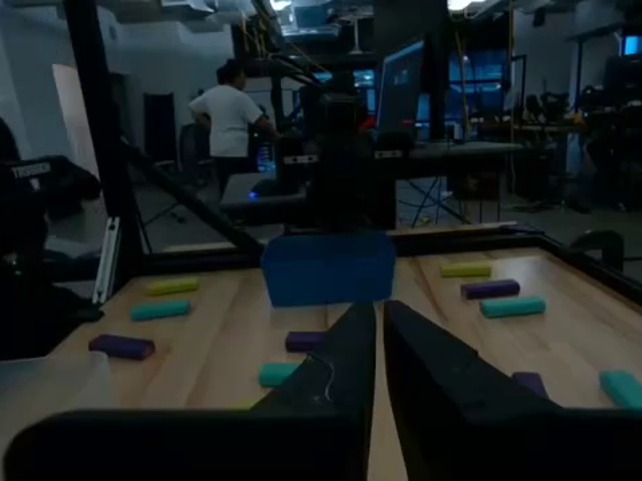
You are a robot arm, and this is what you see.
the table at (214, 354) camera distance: 491 millimeters
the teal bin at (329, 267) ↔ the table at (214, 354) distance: 184 millimeters
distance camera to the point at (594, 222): 3696 millimeters
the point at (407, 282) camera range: 647 millimeters
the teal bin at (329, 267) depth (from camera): 583 millimeters
